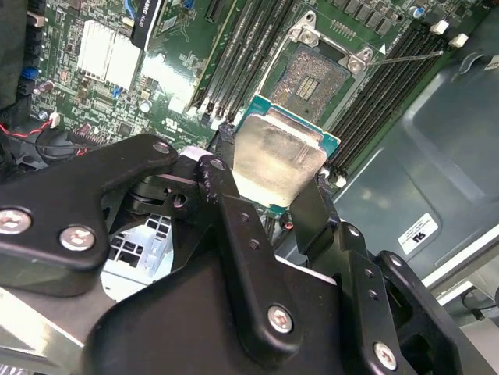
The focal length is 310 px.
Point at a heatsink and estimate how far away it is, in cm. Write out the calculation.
Location: (107, 58)
Opposite edges: (81, 46), (137, 63)
Size in the image = √((137 − 81)² + (63 − 46)²) = 59 px
Real size ≈ 4.4 cm
Distance = focal length × real size / size in the image = 310 × 4.4 / 59 = 23.1 cm
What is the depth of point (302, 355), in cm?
6.4
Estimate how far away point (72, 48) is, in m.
0.252
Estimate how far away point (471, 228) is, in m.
0.177
